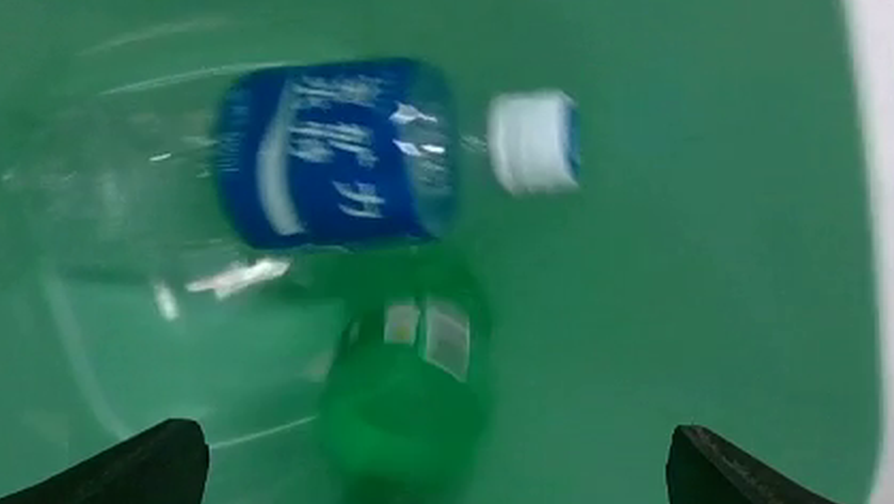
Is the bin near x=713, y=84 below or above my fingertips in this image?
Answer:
above
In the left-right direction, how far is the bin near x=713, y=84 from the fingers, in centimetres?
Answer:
right 7.1
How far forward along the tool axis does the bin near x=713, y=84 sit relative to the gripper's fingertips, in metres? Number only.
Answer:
0.113
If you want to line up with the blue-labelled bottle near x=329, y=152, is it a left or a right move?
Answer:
left
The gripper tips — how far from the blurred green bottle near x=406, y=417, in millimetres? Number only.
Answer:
141
